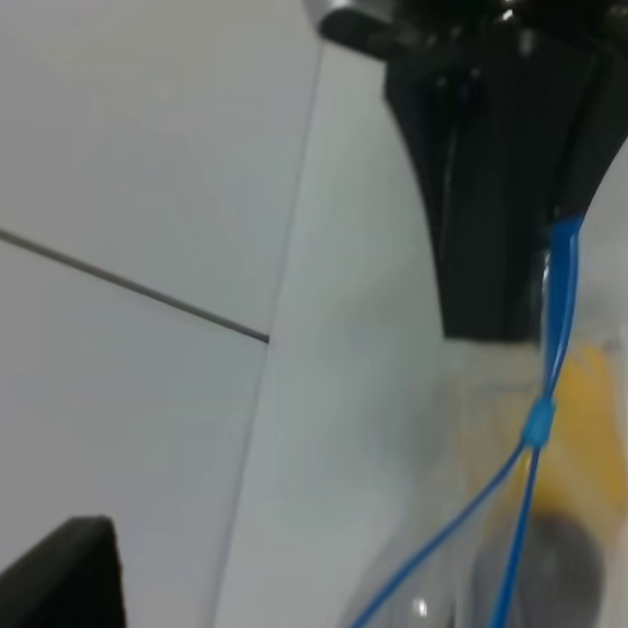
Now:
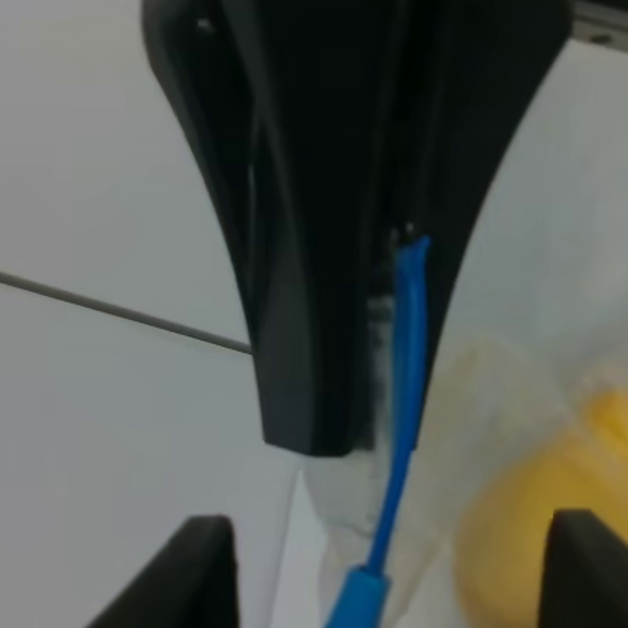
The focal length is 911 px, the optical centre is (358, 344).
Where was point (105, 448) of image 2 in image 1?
[108, 324]
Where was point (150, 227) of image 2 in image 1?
[155, 122]
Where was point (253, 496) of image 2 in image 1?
[233, 377]
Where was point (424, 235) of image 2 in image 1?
moved
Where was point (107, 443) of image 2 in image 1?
[110, 320]
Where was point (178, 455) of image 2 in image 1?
[170, 336]
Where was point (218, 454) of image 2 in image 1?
[204, 337]
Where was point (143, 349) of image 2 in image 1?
[142, 235]
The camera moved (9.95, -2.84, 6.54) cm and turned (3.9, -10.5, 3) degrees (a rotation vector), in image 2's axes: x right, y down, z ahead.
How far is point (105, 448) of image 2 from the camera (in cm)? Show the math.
Same point in image 1: (108, 324)
Lens distortion: small
Corrected for the turn = (108, 324) rotated by (-3.9, 10.5, -3) degrees = (281, 394)
Parallax in x = 281 - 105 = 176 px
Pixels from centre = 281 - 358 = -77 px
Depth = (focal length * move right - pixels from centre * move ahead) / parallax = (911 * 9.95 - (-77) * 6.54) / 176 = (9064.45 - (-503.58)) / 176 = 9568.03 / 176 = 54.4 cm
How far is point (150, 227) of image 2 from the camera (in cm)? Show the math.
Same point in image 1: (155, 122)
Lens distortion: small
Corrected for the turn = (155, 122) rotated by (-3.9, 10.5, -3) degrees = (318, 198)
Parallax in x = 318 - 150 = 168 px
Pixels from centre = 318 - 358 = -40 px
Depth = (focal length * move right - pixels from centre * move ahead) / parallax = (911 * 9.95 - (-40) * 6.54) / 168 = (9064.45 - (-261.6)) / 168 = 9326.05 / 168 = 55.5 cm
